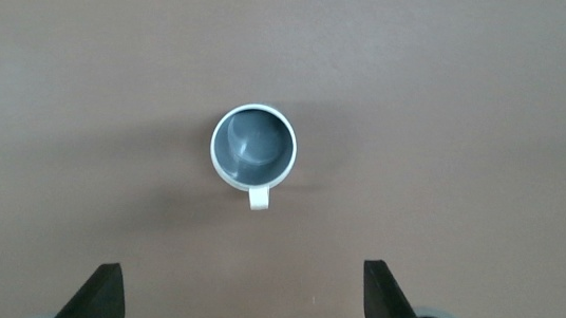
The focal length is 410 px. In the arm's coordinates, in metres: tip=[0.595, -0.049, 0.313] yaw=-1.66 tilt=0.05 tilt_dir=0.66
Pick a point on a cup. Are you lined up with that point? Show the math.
Cup: at (252, 147)
Where the gripper would land: (268, 151)
Error right in the picture ≈ -0.018 m
Error up in the picture ≈ 0.004 m
Picture right, in the arm's axes = (cos(yaw), sin(yaw)) = (cos(-1.66), sin(-1.66)) = (-0.089, -0.996)
Picture up, in the arm's axes = (-sin(yaw), cos(yaw)) = (0.996, -0.089)
Move = error right · picture right + error up · picture up = -0.018 · (-0.089, -0.996) + 0.004 · (0.996, -0.089) = (0.006, 0.018) m
Goal = tip + move = (0.595, -0.049) + (0.006, 0.018) = (0.601, -0.031) m
Distance to move = √(0.006² + 0.018²) = 0.019 m
Lined up (within 0.02 m)? 0.019 < 0.02, so yes
